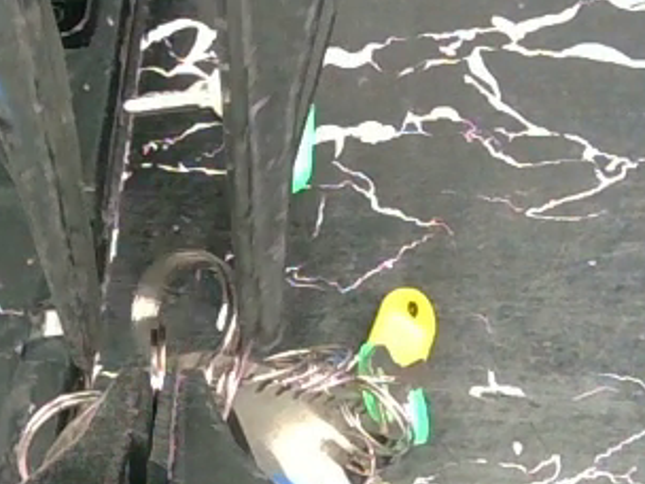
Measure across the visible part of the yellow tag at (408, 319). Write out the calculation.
Real size ≈ 2.3 cm
Edge pixels: (393, 358), (420, 291)
Size in the image = √((420 − 393)² + (358 − 291)²) = 72 px
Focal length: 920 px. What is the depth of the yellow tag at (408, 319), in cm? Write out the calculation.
Distance from the camera = focal length × real size ÷ size in the image = 920 × 2.3 ÷ 72 = 29.4 cm
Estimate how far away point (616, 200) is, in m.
0.309
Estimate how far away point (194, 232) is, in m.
0.327
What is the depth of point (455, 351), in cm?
29.7
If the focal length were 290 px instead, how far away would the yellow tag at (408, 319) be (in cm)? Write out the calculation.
Distance from the camera = focal length × real size ÷ size in the image = 290 × 2.3 ÷ 72 = 9.3 cm
